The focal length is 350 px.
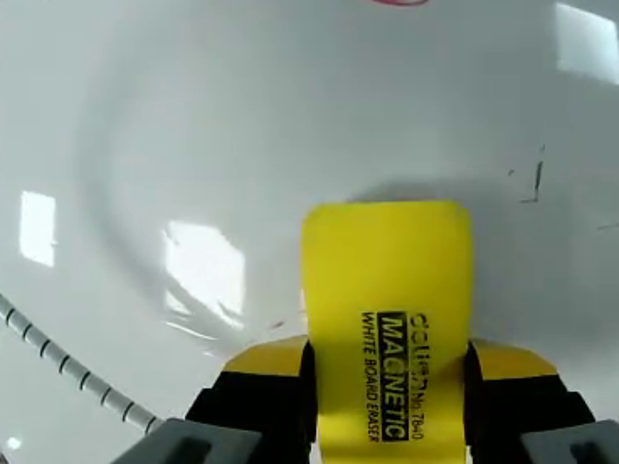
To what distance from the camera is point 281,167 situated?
0.451 feet

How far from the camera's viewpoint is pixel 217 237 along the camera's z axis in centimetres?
14.4

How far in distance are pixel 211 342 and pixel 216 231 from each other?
48 mm

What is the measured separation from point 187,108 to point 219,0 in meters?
0.055

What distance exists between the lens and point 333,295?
0.097 meters

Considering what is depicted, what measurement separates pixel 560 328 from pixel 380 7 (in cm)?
16.1

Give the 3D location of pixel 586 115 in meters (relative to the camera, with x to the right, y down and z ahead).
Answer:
(0.118, -0.049, 0.113)

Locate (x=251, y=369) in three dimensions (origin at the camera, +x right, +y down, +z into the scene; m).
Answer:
(-0.016, 0.036, 0.087)

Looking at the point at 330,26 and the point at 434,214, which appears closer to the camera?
the point at 434,214

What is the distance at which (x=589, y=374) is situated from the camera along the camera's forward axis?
0.386 ft

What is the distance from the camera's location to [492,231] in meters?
0.124

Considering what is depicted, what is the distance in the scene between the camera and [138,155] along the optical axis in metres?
0.150

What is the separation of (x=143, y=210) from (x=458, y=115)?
0.142 m

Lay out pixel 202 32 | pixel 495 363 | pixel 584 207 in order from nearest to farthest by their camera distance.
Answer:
pixel 495 363, pixel 584 207, pixel 202 32

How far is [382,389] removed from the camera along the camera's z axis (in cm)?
9.2

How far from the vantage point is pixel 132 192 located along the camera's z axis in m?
0.151

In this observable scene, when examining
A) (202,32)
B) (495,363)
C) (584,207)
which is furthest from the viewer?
(202,32)

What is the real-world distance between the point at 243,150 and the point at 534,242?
0.124 m

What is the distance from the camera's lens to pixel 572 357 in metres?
0.119

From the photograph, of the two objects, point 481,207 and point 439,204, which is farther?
point 481,207

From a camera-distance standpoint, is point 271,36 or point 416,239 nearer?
point 416,239

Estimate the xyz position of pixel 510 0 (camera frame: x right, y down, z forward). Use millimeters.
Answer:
(86, -105, 116)

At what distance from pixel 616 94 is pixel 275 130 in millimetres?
158
